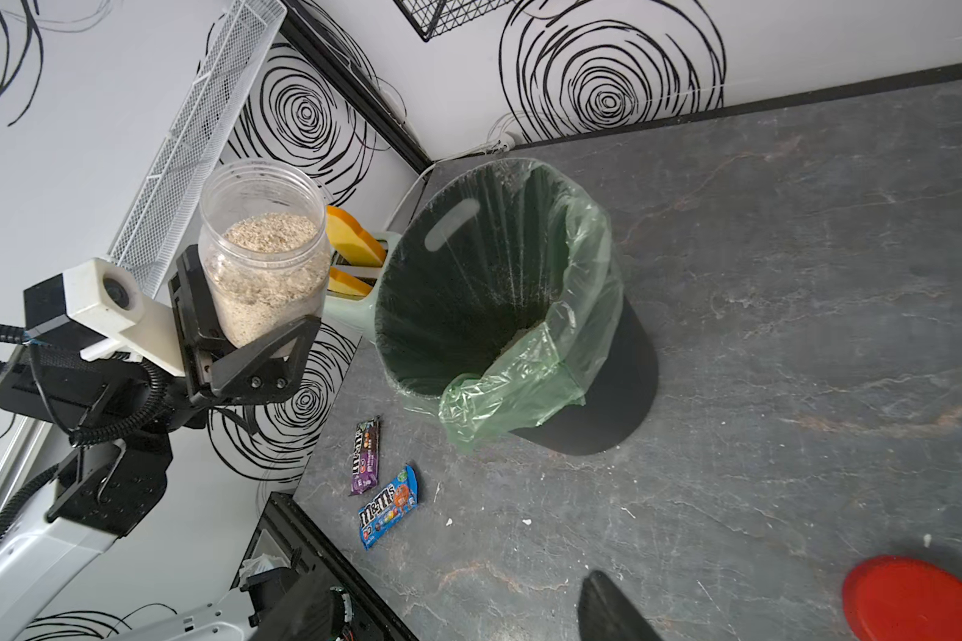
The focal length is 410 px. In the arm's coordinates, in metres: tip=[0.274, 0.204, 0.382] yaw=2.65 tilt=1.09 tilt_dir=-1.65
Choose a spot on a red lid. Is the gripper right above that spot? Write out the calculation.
Red lid: at (915, 615)
Where the gripper would land: (719, 594)
Offset right in the picture ~ 0.114 m
Offset up in the picture ~ -0.010 m
Picture right, in the arm's axes = (cos(yaw), sin(yaw)) = (cos(2.65), sin(2.65)) = (-0.882, 0.472)
Picture up, in the arm's axes = (-sin(yaw), cos(yaw)) = (-0.472, -0.882)
Move = offset right * picture right + offset up * picture up = 0.114 * (-0.882, 0.472) + (-0.010) * (-0.472, -0.882) = (-0.096, 0.063) m
Goal = tip + move = (0.274, 0.204) + (-0.096, 0.063) = (0.178, 0.267) m
Length of the move = sqrt((-0.096)**2 + 0.063**2) = 0.115 m
Lined up (within 0.02 m)? 0.115 >= 0.02, so no
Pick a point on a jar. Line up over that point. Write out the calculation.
Jar: at (265, 287)
Where the gripper would land: (719, 594)
Offset right in the picture ~ -0.152 m
Offset up in the picture ~ 0.153 m
Picture right, in the arm's axes = (cos(yaw), sin(yaw)) = (cos(2.65), sin(2.65)) = (-0.882, 0.472)
Picture up, in the arm's axes = (-sin(yaw), cos(yaw)) = (-0.472, -0.882)
Move = offset right * picture right + offset up * picture up = -0.152 * (-0.882, 0.472) + 0.153 * (-0.472, -0.882) = (0.062, -0.207) m
Goal = tip + move = (0.274, 0.204) + (0.062, -0.207) = (0.336, -0.003) m
Length of the move = sqrt(0.062**2 + (-0.207)**2) = 0.216 m
Lined up before moving (within 0.02 m)? 0.216 >= 0.02, so no
